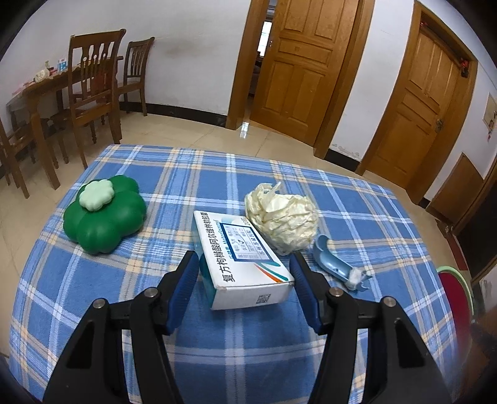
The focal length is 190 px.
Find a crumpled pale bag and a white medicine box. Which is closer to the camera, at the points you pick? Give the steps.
Crumpled pale bag: pixel (281, 216), depth: about 13.8 cm
White medicine box: pixel (241, 259), depth: about 11.2 cm
Comparison: 11.2 < 13.8
Closer to the camera: white medicine box
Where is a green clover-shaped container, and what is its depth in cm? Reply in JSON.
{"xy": [104, 216], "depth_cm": 13.2}
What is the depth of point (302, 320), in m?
0.128
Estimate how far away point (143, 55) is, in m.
1.251
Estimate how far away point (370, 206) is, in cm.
26.1
